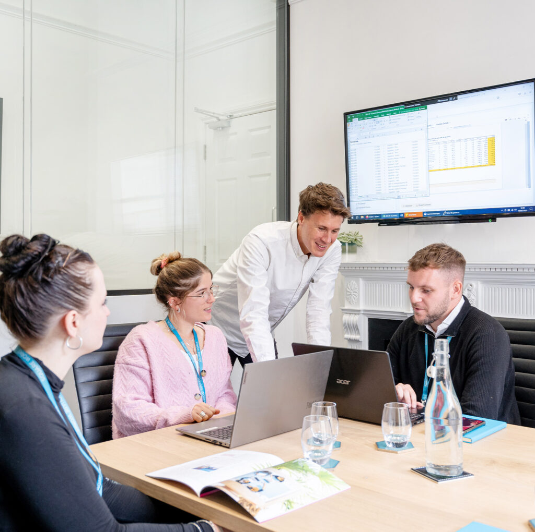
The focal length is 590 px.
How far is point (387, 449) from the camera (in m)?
1.40
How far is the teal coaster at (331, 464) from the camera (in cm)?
128.4
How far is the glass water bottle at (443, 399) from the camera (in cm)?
120.1
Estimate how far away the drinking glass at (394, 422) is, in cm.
137.2
